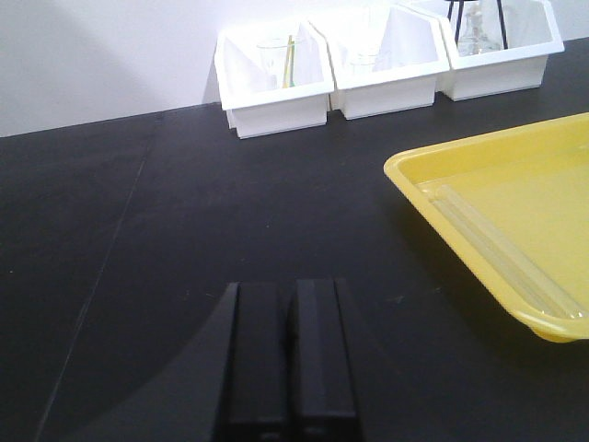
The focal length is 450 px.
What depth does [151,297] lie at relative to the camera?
15.00 inches

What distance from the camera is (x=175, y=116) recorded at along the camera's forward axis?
797mm

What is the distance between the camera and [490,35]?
0.71 meters

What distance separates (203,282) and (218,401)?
32.8 cm

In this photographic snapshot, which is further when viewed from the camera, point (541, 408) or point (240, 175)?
point (240, 175)

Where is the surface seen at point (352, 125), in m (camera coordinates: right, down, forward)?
(0.099, -0.109, 0.643)

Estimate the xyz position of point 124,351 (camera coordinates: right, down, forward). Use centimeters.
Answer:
(-11.7, 11.0, 33.4)

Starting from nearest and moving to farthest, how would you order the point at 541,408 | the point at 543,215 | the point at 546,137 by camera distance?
the point at 541,408, the point at 543,215, the point at 546,137

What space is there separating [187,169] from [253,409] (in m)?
0.54

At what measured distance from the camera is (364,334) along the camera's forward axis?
0.09 metres

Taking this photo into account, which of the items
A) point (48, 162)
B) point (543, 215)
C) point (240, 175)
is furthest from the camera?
point (48, 162)

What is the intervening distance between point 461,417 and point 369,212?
0.22 meters

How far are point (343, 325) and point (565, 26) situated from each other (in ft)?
3.18

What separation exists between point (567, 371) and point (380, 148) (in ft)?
1.13

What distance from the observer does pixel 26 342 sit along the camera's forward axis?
358 millimetres

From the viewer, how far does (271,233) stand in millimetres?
437

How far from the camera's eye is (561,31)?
2.766 feet

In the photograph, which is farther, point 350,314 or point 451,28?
point 451,28

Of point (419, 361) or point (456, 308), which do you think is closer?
point (419, 361)

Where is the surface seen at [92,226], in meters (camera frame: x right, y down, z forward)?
(-0.211, 0.027, 0.499)

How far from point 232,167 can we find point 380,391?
51.9cm

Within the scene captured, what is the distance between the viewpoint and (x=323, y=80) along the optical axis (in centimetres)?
61.5

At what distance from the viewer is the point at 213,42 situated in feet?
2.59
